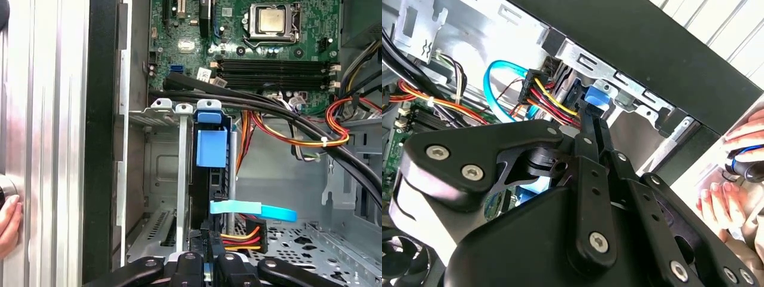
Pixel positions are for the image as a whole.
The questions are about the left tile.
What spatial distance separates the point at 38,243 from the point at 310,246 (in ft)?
1.189

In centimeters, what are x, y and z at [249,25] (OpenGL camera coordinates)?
(7.5, 15.6, -30.2)

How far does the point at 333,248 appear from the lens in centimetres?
24.2

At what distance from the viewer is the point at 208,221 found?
17.1 centimetres

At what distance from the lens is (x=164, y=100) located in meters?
0.169

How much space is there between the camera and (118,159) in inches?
6.32

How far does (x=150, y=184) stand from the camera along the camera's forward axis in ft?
1.067

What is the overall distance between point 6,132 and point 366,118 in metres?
0.488

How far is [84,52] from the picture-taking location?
335 millimetres

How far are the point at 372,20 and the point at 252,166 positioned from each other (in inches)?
8.35

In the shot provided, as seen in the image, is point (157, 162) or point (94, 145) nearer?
point (94, 145)

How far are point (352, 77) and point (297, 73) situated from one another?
6.7 centimetres

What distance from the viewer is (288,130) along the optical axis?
12.65 inches

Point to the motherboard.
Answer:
(269,57)

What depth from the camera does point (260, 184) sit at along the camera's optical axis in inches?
12.71

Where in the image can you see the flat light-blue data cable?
[253, 211]

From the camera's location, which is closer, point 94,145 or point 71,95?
point 94,145

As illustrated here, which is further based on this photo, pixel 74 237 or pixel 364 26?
pixel 74 237

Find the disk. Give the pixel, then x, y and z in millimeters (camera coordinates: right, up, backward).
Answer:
(212,148), at (15, -2, -168)

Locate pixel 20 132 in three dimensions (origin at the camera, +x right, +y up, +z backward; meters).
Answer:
(-0.247, 0.020, -0.337)

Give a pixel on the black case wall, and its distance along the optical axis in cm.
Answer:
(102, 150), 15.5 cm
